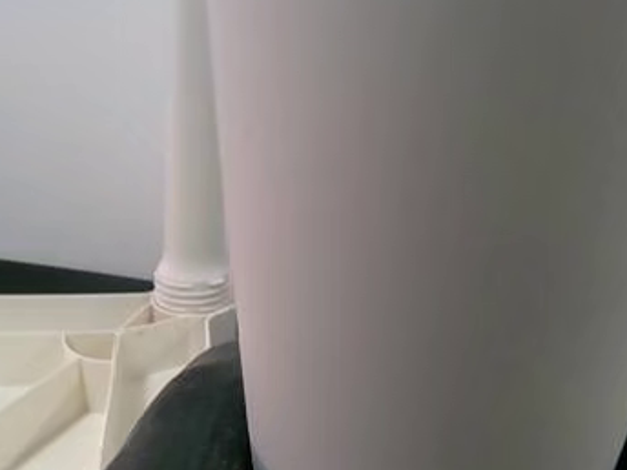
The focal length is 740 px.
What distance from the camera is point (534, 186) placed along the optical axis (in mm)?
55

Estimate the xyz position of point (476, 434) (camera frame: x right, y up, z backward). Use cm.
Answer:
(1.2, -1.5, -5.3)

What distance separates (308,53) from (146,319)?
1.387ft

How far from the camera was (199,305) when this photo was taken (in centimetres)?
46.1

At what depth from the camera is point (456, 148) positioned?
0.055 m

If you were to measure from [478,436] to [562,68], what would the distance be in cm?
2.7

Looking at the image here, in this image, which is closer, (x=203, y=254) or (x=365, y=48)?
(x=365, y=48)

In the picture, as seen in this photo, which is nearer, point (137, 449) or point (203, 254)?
point (137, 449)

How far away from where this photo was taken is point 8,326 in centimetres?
44.9

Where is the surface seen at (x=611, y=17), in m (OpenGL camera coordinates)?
(0.020, 0.015, -0.050)

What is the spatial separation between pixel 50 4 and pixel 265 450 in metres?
0.532

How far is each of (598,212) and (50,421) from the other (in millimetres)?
369

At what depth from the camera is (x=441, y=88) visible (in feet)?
0.175

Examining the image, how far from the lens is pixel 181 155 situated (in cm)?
46.1

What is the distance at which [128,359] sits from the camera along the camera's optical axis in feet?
1.400

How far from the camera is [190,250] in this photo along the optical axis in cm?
47.1

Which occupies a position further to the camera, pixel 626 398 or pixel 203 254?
pixel 203 254

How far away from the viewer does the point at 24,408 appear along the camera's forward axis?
37.1 cm

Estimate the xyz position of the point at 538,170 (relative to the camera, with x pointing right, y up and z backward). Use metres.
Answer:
(0.017, 0.005, -0.055)

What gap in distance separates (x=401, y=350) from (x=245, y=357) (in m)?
0.015

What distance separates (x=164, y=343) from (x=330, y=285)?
0.398 m
